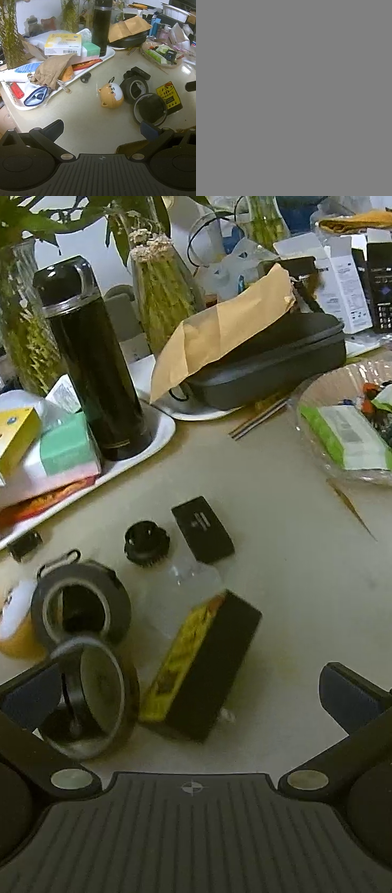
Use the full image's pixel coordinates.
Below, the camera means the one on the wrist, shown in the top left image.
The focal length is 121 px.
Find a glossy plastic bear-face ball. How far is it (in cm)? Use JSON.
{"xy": [111, 95], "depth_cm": 27.4}
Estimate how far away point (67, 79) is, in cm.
31.6
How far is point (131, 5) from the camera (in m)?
0.751
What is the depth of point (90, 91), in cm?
33.7
